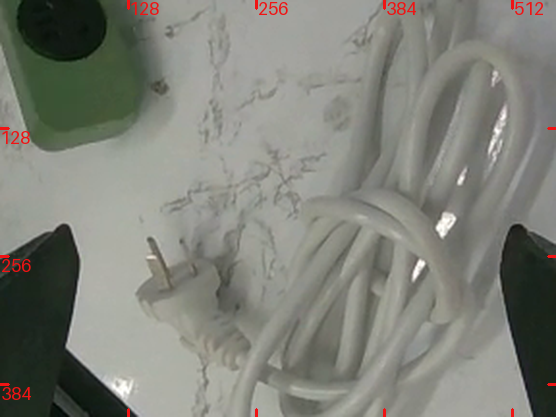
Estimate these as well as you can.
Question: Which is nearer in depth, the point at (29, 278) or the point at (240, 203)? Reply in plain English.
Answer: The point at (29, 278) is closer to the camera.

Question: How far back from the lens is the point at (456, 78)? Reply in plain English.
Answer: 25.2cm or so.

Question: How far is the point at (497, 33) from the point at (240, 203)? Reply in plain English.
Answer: About 12.6cm, straight-line.

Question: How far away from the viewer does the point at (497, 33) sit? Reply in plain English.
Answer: Its depth is about 25.8cm.

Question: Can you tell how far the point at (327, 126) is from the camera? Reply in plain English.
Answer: Around 29.6cm.

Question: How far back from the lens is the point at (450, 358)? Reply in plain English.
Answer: The camera is 27.3cm from the point at (450, 358).

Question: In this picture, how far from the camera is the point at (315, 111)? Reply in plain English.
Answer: Roughly 29.9cm.

